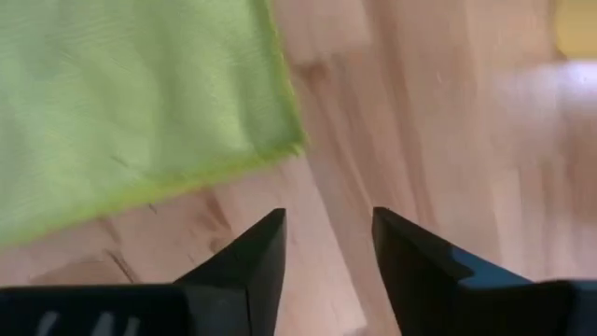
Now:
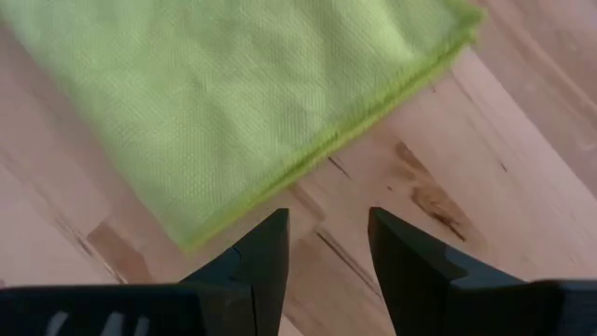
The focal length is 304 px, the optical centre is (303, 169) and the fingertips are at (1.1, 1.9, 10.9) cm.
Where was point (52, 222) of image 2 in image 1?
out of view
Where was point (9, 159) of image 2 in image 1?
out of view
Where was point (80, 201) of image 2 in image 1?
out of view
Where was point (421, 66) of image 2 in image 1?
[249, 157]
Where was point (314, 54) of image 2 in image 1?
[150, 108]
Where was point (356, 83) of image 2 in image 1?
[184, 150]
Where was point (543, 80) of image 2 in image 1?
[346, 183]
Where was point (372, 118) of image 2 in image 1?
[192, 181]
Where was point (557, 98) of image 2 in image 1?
[350, 202]
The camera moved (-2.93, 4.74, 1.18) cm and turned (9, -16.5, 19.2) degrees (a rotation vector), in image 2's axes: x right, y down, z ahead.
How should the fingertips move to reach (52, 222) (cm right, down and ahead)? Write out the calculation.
In image 1: out of view, so can't triangulate
Depth ≈ 13.4 cm
Right of the camera ≈ -11.2 cm
Down from the camera ≈ 2.4 cm
Offset = (right, down, depth) - fingertips = (-11.2, 2.4, 13.4) - (1.1, 1.9, 10.9) = (-12.3, 0.5, 2.5) cm
If I closed now, would that point be between the fingertips? no
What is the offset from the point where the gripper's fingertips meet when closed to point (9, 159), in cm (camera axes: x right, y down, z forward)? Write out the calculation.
In image 1: out of view, so can't triangulate
Depth ≈ 13.2 cm
Right of the camera = (x - centre x) · depth / focal length = (9 - 303) · 13.2 / 304 = -12.8 cm
Down from the camera = (y - centre y) · depth / focal length = (159 - 169) · 13.2 / 304 = -0.4 cm
Offset = (right, down, depth) - fingertips = (-12.8, -0.4, 13.2) - (1.1, 1.9, 10.9) = (-13.9, -2.3, 2.3) cm
If I closed now, would that point be between the fingertips? no
